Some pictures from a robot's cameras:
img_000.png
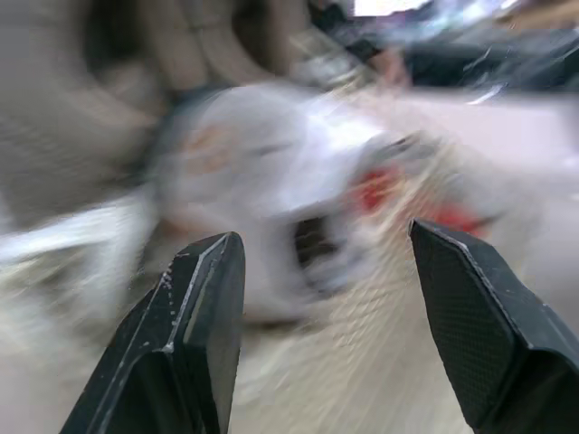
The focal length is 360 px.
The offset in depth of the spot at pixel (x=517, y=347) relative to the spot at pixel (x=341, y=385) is -17.1 cm.
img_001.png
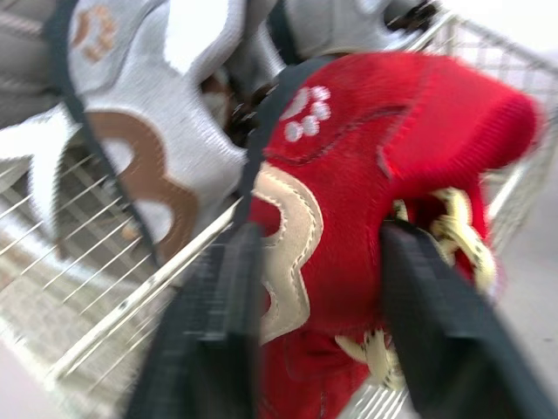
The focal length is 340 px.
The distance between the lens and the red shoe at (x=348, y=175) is 8.9 cm.
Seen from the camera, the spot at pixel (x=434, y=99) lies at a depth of 8.5 cm.
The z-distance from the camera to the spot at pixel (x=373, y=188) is 8.3 cm.
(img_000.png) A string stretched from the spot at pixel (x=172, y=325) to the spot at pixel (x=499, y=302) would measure 5.6 cm.
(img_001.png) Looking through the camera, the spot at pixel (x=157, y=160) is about 12.1 cm away.
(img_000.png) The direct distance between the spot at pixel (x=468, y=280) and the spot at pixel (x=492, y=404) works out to 2.2 cm.
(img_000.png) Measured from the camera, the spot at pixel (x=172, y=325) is 5.9 cm away.
